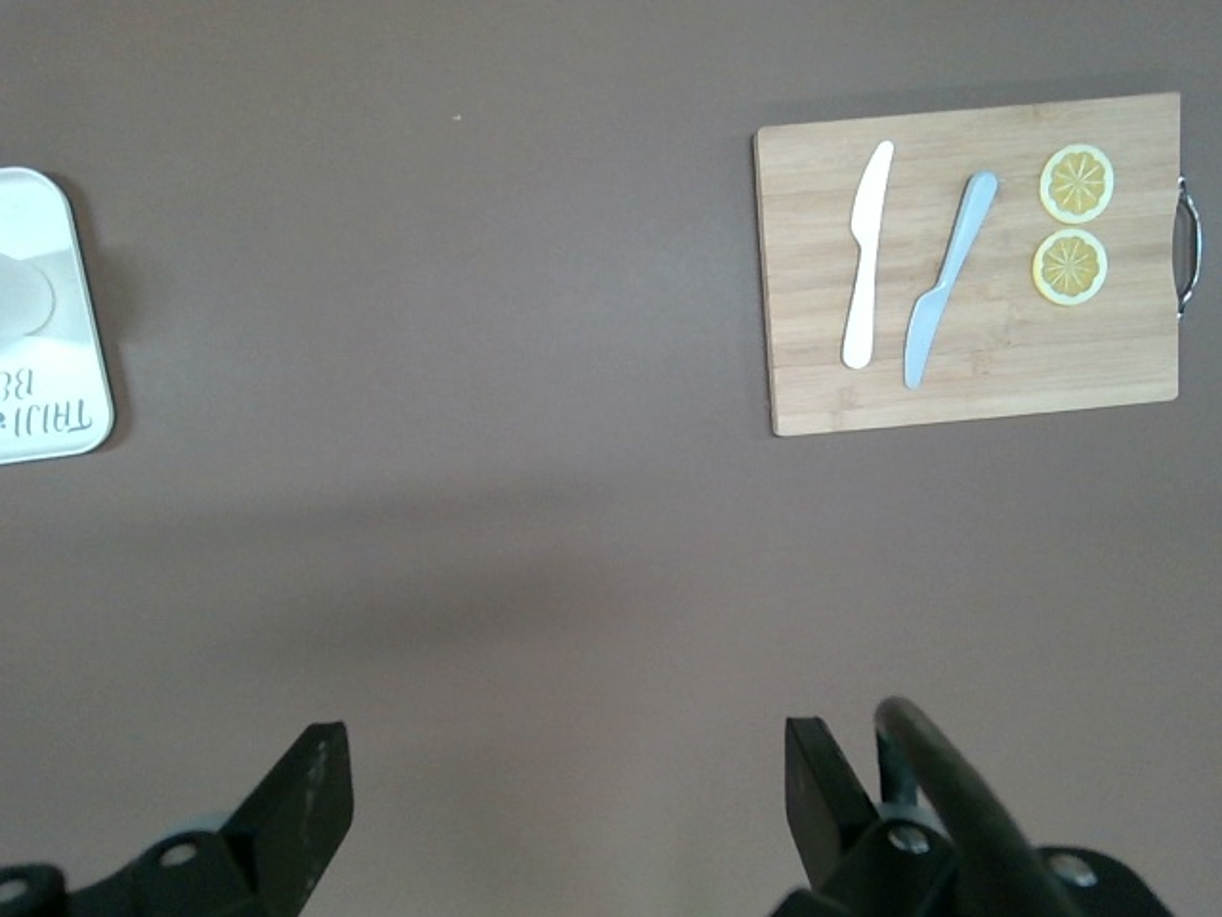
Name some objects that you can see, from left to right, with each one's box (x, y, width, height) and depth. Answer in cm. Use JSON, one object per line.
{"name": "wooden cutting board", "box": [756, 94, 424, 342], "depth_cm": 58.6}
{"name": "white knife", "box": [842, 141, 52, 228], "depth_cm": 57.1}
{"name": "light blue knife", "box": [905, 172, 94, 218], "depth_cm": 56.5}
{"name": "lemon slice", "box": [1033, 229, 74, 77], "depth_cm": 58.0}
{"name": "lemon slice", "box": [1039, 143, 76, 81], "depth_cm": 57.3}

